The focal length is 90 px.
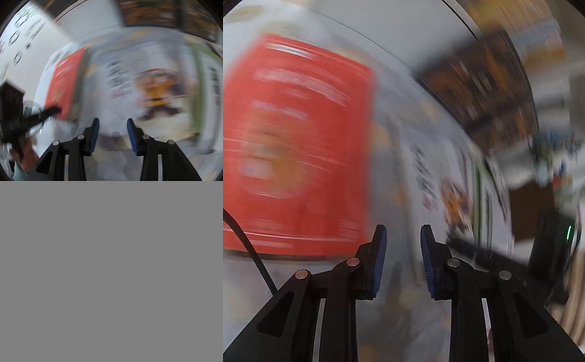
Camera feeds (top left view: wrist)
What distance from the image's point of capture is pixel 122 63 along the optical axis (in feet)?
0.607

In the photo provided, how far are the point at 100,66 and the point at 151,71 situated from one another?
125 millimetres

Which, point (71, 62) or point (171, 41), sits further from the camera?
point (71, 62)

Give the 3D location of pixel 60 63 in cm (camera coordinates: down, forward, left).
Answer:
(-13.8, 27.7, 20.6)

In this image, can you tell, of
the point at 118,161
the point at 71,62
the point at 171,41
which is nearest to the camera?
the point at 118,161

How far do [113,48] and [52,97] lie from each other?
23.6cm

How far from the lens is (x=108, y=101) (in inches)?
6.69

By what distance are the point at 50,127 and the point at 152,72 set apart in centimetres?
33.8

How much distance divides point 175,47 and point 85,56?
25.9 centimetres

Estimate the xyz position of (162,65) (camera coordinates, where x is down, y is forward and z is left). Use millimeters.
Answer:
(-67, 147, -104)

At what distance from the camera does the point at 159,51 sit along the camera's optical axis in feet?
0.523

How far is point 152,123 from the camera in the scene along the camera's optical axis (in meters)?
0.128

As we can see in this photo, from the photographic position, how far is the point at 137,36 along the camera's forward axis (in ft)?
0.655

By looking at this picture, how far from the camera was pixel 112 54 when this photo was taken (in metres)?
0.207

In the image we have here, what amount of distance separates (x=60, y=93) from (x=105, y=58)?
15.3cm

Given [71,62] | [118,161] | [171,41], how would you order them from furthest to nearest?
[71,62], [171,41], [118,161]

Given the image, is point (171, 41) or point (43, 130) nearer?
point (171, 41)

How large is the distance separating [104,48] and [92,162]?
30.4 centimetres

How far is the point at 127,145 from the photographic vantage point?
132 mm

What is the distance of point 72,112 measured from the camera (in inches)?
7.30

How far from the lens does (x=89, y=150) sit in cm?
6.3

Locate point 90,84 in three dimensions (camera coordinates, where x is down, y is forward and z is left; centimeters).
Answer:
(-3.2, 19.9, 5.0)

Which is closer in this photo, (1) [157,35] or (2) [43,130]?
(1) [157,35]
